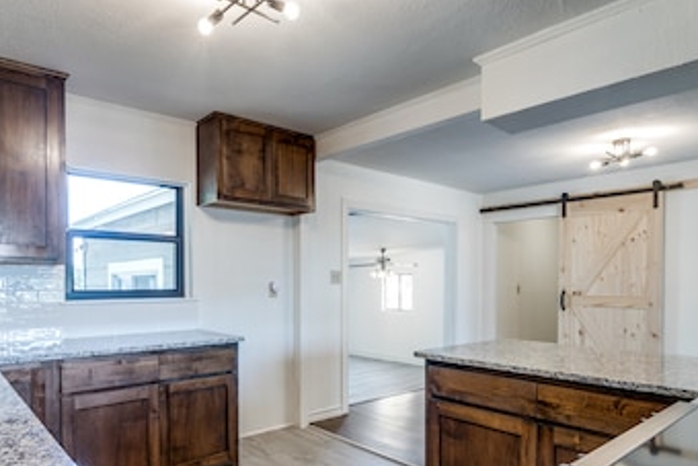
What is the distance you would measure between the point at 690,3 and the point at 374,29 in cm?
121

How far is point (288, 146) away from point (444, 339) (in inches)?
145

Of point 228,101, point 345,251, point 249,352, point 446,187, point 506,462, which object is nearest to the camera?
point 506,462

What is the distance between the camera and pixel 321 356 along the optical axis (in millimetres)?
4221

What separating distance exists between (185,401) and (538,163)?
3.87 metres

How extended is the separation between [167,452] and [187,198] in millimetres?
1808

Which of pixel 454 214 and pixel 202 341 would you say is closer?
pixel 202 341

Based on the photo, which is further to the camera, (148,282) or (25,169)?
(148,282)

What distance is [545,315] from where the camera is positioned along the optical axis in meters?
7.05

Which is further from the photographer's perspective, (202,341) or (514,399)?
(202,341)

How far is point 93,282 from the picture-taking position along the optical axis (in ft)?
9.91

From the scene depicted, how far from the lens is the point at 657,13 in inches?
86.5

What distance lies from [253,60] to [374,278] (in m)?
6.01

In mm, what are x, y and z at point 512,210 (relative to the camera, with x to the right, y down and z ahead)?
(1873, -204, 6057)

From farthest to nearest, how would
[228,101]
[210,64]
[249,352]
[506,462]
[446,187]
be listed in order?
[446,187], [249,352], [228,101], [210,64], [506,462]

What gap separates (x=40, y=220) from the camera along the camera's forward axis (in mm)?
2501

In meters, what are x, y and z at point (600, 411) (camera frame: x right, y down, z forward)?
(0.94, 0.70, 1.90)

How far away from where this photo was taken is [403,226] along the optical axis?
21.7ft

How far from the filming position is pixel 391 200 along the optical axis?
5071 millimetres

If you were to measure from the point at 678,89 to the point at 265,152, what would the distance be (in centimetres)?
239

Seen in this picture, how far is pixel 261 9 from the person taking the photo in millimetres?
2185

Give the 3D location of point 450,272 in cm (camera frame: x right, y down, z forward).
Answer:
(117, 53, 598)

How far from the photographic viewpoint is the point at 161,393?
263cm
